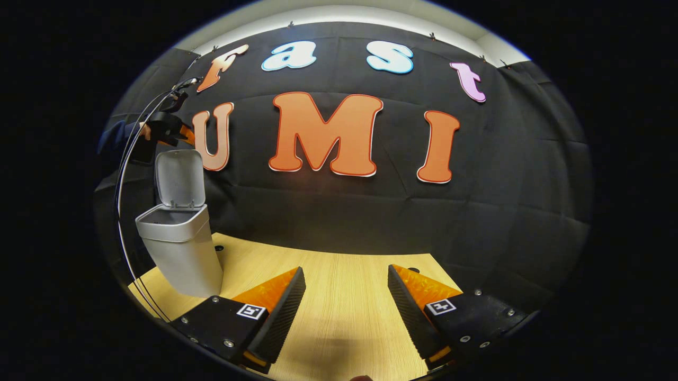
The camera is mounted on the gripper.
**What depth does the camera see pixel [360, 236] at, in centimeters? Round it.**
Around 60 centimeters.

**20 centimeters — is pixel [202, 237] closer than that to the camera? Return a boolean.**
False

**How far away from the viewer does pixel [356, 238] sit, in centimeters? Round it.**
About 60 centimeters.

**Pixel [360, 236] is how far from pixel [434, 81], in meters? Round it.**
Approximately 0.73 meters.

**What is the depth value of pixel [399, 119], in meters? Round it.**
That's 0.46 meters.

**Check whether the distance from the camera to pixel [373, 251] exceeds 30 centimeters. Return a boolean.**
True

